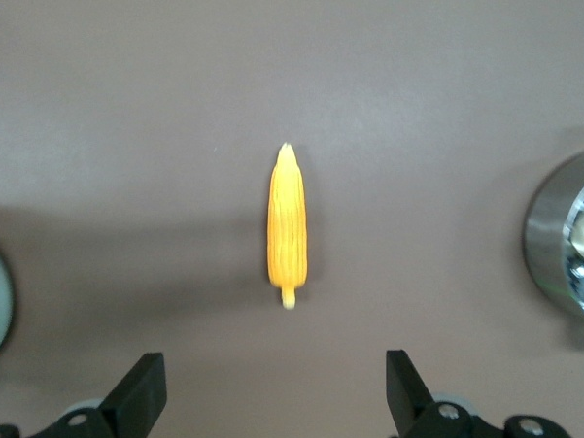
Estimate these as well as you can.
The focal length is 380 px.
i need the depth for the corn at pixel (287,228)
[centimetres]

46.3

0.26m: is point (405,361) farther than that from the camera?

no

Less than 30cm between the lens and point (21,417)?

no

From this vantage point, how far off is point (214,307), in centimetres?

51.9

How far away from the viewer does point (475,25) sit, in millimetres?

456

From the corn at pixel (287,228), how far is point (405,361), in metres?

0.335

